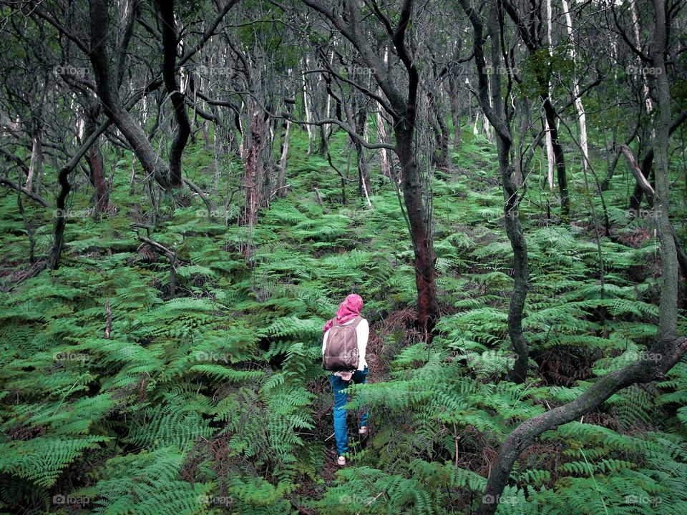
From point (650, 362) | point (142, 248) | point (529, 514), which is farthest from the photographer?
point (142, 248)

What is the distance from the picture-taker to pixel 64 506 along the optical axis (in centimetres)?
339

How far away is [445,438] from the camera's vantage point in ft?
13.6

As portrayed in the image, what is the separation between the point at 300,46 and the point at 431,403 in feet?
37.3

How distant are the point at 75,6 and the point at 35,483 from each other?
1102cm

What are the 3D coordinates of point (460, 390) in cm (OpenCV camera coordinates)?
(119, 135, 444)

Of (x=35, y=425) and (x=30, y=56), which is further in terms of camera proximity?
(x=30, y=56)

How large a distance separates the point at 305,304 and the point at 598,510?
4.22 metres

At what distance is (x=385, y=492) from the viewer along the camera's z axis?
349 centimetres

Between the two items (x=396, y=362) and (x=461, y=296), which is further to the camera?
(x=461, y=296)

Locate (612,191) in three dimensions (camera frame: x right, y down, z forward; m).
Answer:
(7.06, -1.74, 11.50)

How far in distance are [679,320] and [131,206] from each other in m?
12.0

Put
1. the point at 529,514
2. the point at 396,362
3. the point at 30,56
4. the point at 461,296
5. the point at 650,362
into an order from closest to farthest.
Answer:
the point at 650,362 < the point at 529,514 < the point at 396,362 < the point at 461,296 < the point at 30,56

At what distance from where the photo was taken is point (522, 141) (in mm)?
4320

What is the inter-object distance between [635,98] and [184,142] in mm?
10765

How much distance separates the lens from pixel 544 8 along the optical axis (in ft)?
38.4

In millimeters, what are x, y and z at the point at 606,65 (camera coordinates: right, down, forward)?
(7958, -5814, 13250)

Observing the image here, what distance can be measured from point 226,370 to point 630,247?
7.51 m

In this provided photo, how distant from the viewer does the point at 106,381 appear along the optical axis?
475cm

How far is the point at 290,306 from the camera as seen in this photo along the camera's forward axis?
6234 millimetres

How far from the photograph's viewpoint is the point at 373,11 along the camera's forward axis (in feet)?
19.4

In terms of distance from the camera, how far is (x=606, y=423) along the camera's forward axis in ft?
14.1

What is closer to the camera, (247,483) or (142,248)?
(247,483)
